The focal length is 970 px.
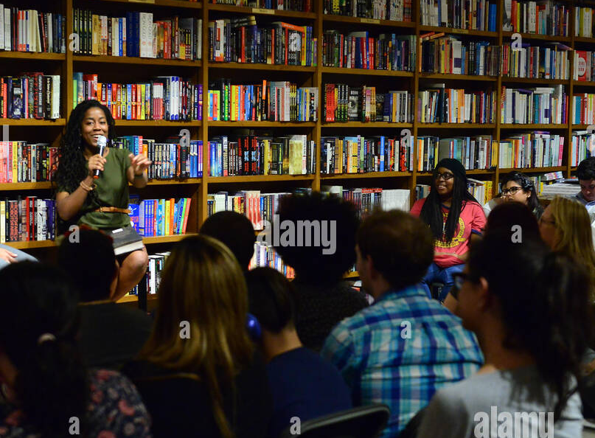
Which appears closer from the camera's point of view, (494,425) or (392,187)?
(494,425)

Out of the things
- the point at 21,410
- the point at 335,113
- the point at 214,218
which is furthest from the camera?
the point at 335,113

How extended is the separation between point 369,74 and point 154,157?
190cm

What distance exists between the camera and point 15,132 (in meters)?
5.82

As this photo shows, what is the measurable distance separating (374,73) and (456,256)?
5.48 feet

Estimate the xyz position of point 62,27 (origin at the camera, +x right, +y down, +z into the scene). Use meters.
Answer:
(-1.35, -1.10, 5.66)

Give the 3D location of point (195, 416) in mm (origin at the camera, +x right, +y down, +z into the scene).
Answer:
(-224, 435, 2119)

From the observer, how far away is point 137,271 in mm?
5659

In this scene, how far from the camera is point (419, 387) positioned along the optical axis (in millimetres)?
2573

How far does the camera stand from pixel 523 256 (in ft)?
6.64

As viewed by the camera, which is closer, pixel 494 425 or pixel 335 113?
pixel 494 425

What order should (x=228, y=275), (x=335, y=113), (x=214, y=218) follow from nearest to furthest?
(x=228, y=275), (x=214, y=218), (x=335, y=113)

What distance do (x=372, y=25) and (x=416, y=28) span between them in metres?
0.36

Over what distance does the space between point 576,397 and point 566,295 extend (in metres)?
0.27

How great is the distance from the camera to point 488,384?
6.35 ft

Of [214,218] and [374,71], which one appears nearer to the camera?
[214,218]

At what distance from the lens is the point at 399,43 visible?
7.37m

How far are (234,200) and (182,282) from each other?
427cm

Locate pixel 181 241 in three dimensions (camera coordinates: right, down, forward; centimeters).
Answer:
(-29, 6, 243)

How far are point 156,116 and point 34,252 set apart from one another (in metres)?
1.13

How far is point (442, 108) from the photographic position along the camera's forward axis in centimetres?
770

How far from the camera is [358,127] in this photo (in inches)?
284

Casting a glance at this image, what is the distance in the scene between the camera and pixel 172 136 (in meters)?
6.39
